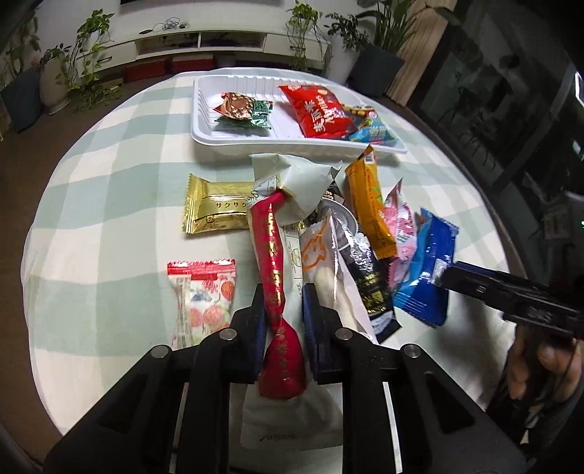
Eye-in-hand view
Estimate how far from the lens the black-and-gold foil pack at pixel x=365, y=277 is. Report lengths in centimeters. Approx. 14 centimetres.
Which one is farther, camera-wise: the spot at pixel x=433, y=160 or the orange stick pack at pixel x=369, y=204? The spot at pixel x=433, y=160.
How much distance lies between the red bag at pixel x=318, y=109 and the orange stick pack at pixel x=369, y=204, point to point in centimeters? Approx. 16 centimetres.
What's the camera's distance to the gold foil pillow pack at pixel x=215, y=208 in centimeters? Approx. 16 centimetres.
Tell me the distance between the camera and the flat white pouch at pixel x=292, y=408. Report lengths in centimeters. Approx. 8 centimetres.
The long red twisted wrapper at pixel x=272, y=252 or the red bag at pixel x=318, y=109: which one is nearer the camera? The long red twisted wrapper.
